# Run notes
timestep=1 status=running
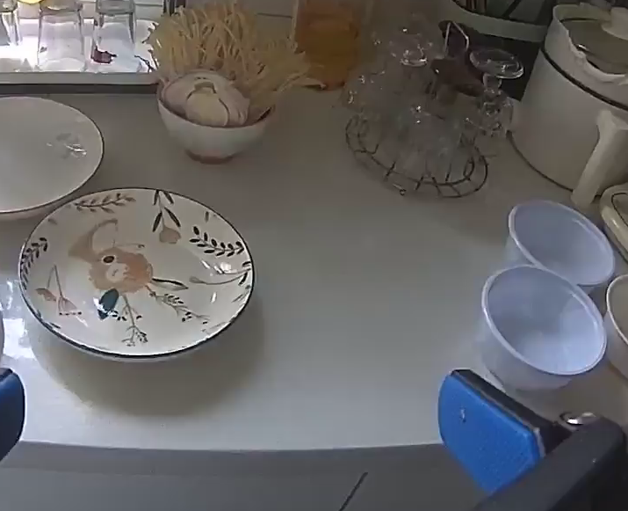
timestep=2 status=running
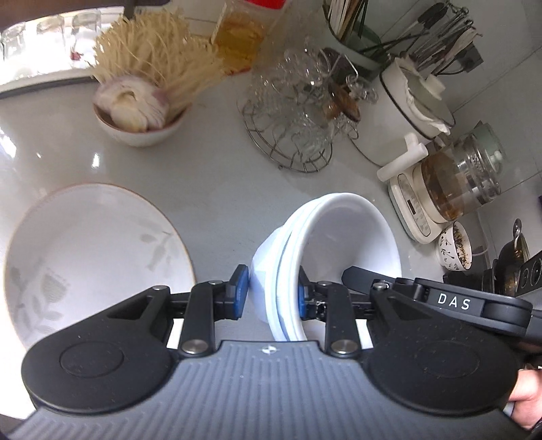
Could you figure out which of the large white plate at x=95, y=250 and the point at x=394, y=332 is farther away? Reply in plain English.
The large white plate at x=95, y=250, I'd say.
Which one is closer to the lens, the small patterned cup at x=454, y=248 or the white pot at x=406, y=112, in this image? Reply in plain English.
The nearer one is the white pot.
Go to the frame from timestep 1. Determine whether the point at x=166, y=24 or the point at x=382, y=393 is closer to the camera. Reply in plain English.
The point at x=382, y=393, it seems.
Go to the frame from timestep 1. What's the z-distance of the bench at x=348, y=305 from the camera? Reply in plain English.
I'd say 561 mm.
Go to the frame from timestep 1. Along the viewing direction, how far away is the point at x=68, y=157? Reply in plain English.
Roughly 612 mm from the viewpoint.
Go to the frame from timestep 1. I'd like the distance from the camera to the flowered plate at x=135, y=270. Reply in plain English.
The depth is 524 mm.
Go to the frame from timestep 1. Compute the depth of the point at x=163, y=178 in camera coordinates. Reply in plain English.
The point at x=163, y=178 sits about 627 mm away.
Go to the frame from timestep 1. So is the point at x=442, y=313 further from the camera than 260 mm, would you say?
Yes
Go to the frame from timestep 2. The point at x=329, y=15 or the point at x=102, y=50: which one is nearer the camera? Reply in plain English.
That's the point at x=102, y=50.
